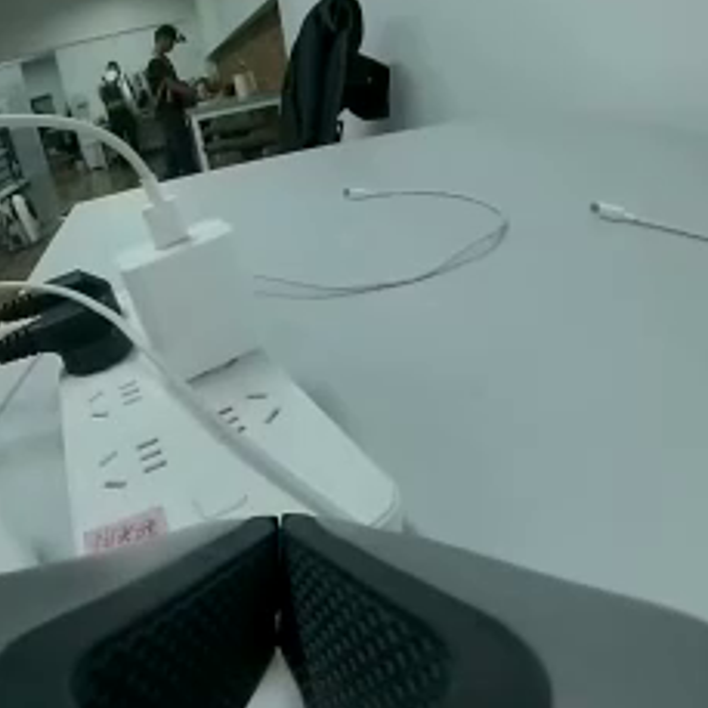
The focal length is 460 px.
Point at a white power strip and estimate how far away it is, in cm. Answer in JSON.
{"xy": [149, 474], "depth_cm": 14.1}
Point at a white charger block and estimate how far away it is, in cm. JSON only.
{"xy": [190, 292], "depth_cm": 17.4}
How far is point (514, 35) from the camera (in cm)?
113.1
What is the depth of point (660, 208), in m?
0.345
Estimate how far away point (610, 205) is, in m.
0.341
